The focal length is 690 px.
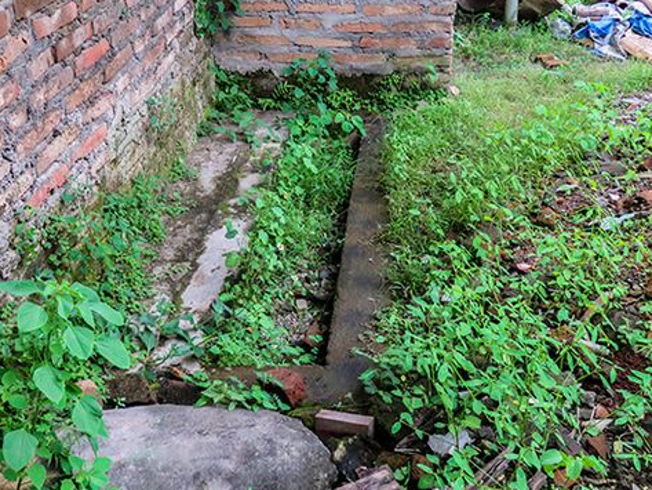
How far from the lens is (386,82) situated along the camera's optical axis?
15.7 feet

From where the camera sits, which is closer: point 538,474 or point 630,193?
point 538,474

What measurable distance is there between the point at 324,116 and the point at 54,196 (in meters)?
2.13

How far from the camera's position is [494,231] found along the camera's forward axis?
3325 millimetres

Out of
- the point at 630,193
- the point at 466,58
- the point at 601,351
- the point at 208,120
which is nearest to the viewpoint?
the point at 601,351

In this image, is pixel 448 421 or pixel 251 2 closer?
pixel 448 421

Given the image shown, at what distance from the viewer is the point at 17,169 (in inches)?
94.5

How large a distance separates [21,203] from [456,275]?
1.75 meters

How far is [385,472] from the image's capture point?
2122mm

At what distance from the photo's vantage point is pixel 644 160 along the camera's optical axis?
3.89 meters

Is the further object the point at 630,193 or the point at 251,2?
the point at 251,2

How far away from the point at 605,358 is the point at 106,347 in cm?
184

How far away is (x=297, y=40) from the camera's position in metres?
4.66

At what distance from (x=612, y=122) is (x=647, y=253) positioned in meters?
1.61

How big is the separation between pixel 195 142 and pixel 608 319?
8.44 feet

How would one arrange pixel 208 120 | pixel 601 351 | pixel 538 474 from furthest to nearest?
pixel 208 120, pixel 601 351, pixel 538 474

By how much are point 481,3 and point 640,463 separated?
5816 millimetres

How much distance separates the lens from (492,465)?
84.5 inches

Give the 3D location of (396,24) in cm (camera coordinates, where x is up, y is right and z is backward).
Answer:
(147, 46, -465)

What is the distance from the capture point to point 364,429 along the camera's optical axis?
89.9 inches

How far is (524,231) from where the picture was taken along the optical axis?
10.8 feet

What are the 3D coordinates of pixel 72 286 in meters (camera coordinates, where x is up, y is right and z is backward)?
(-0.11, -0.70, -1.88)

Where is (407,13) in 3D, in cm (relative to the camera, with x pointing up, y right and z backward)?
(153, 53, -462)
